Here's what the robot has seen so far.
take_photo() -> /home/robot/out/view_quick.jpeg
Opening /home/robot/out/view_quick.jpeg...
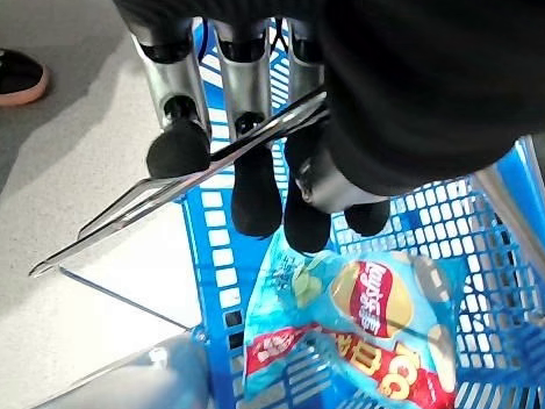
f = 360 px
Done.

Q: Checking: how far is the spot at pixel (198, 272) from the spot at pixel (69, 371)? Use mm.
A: Around 407mm
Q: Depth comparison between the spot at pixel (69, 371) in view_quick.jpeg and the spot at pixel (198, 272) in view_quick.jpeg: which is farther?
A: The spot at pixel (69, 371) in view_quick.jpeg
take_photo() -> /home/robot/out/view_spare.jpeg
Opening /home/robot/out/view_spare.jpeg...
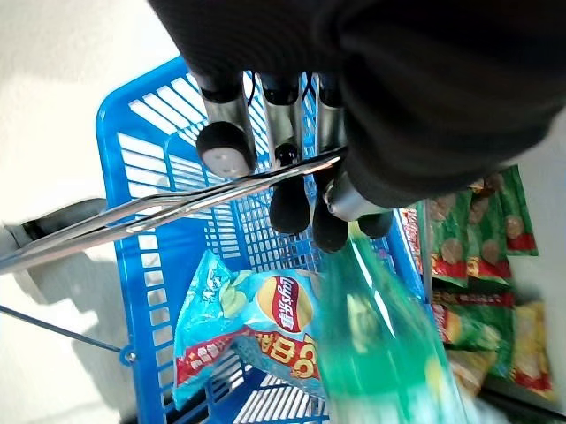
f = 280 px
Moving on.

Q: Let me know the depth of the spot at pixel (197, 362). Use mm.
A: Around 250mm
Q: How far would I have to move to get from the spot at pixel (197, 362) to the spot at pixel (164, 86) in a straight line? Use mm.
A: Around 263mm
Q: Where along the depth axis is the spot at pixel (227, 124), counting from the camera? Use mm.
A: Around 105mm
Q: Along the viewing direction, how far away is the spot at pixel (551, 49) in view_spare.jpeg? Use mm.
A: Around 40mm
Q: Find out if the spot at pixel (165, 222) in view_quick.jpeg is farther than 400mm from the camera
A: Yep
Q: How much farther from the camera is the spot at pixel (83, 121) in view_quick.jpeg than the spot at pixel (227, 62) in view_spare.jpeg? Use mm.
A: 533mm
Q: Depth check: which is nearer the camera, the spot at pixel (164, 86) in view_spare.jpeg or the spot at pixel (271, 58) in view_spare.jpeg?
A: The spot at pixel (271, 58) in view_spare.jpeg
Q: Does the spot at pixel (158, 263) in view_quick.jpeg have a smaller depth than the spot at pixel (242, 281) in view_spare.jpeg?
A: Nope
